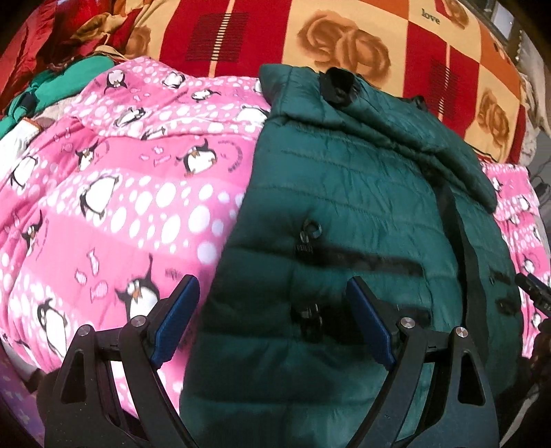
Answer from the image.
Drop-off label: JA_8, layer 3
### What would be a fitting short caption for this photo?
Gripper above a green jacket on penguin-print fabric

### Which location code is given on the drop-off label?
The location code on the label is JA_8.

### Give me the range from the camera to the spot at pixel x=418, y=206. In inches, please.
About 7.0 inches

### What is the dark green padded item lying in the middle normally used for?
Wearing to keep warm

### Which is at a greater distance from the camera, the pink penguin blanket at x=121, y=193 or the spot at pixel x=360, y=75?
The spot at pixel x=360, y=75

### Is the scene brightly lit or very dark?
Brightly lit

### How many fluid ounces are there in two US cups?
There are 16 US fluid ounces in two US cups.

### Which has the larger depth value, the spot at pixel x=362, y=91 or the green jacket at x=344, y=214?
The spot at pixel x=362, y=91

